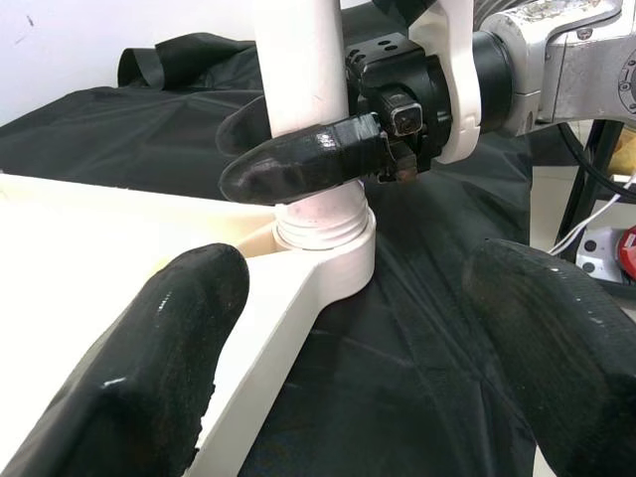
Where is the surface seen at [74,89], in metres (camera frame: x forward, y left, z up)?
(0.576, 0.347, 0.210)

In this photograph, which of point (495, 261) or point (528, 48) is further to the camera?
point (528, 48)

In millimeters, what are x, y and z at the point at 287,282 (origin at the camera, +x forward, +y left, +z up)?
(204, 15, -23)

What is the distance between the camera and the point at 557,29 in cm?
17.6

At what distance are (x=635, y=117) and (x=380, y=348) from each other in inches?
6.60

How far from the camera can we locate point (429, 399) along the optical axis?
0.621 feet

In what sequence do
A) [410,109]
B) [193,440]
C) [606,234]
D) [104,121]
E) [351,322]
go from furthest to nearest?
[606,234], [104,121], [351,322], [410,109], [193,440]

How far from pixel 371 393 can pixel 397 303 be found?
59mm

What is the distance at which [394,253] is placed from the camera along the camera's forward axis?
10.47 inches

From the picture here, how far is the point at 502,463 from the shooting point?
6.87 inches

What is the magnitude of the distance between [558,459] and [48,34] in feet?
2.24

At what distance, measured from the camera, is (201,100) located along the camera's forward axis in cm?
49.7

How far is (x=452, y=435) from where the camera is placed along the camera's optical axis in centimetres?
18.0

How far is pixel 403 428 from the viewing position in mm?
180

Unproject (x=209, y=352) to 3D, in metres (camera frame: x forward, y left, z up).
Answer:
(0.077, 0.021, -0.022)

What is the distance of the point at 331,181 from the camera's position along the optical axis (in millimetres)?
174

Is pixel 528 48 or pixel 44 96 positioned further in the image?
pixel 44 96

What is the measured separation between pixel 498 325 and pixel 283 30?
5.81 inches

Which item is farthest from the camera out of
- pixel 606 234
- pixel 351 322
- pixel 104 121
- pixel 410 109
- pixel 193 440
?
pixel 606 234

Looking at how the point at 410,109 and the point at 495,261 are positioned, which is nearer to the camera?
the point at 495,261

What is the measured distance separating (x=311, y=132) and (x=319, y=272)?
7.9 cm

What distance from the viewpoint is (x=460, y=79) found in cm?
16.9

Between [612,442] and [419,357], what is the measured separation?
0.493 ft
